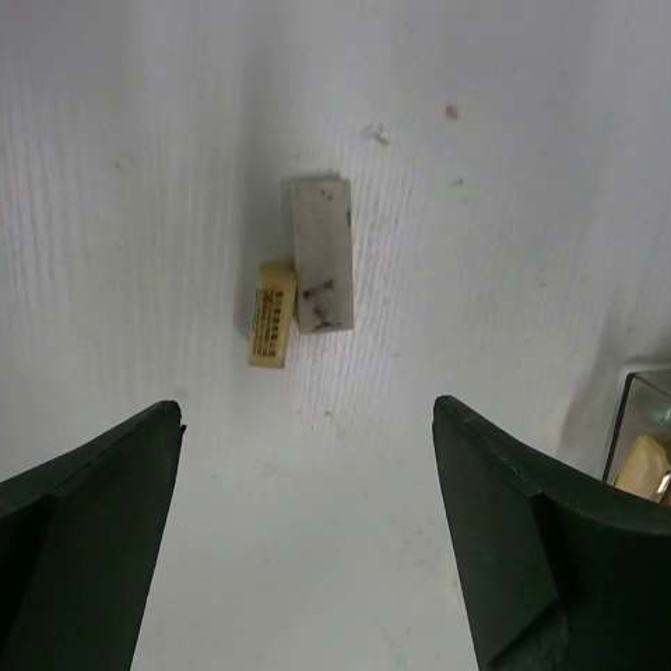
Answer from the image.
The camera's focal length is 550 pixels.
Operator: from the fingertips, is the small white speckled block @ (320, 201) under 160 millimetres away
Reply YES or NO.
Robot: YES
